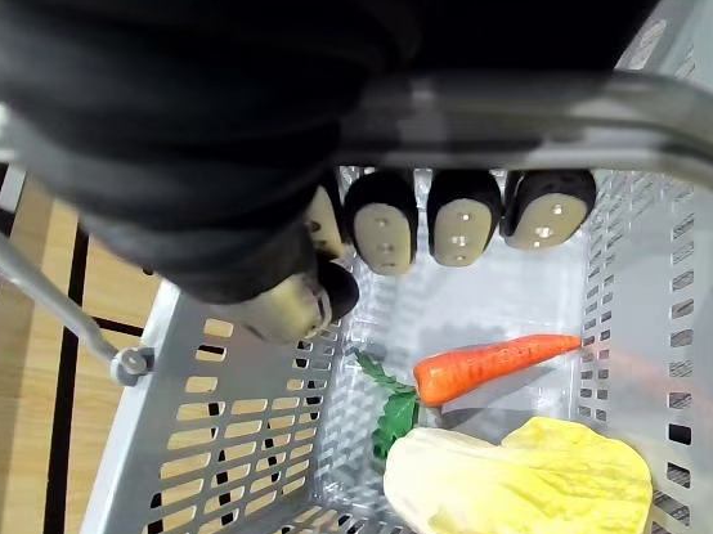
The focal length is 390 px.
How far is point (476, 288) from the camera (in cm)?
35.5
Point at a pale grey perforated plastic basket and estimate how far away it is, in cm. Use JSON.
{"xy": [238, 469], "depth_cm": 25.3}
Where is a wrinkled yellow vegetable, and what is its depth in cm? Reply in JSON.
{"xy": [521, 528], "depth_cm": 20.4}
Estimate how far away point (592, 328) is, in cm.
29.7
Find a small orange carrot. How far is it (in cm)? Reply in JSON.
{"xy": [452, 373], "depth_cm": 30.2}
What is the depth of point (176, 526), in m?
0.210
